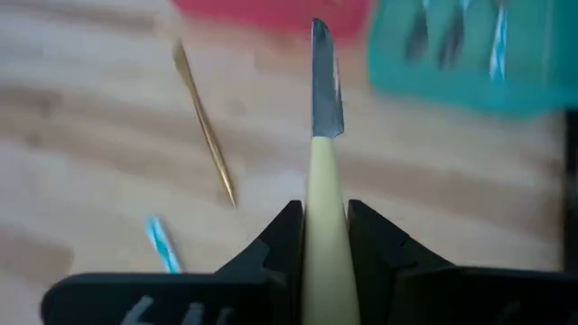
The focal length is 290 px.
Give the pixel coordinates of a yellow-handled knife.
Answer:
(322, 135)

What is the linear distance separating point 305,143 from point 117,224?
0.215 m

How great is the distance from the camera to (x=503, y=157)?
0.283 meters

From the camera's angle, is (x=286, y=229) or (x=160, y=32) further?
(x=160, y=32)

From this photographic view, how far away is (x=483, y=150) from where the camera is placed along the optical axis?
0.942 ft

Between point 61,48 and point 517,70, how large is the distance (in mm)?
554

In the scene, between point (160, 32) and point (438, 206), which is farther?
point (160, 32)

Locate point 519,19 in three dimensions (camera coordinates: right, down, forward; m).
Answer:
(0.253, -0.161, 0.323)

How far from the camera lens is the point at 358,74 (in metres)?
0.328

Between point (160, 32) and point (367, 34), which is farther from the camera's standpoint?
point (160, 32)

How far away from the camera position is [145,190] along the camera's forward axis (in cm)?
31.2

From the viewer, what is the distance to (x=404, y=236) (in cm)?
7.6

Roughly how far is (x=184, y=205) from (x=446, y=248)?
25.7cm

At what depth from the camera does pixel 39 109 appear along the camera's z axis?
359 millimetres

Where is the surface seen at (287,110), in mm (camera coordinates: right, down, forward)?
(-6, -59, 324)

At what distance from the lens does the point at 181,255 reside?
0.288 metres

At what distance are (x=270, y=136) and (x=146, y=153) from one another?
0.141 metres

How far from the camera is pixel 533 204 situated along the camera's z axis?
26.7 centimetres
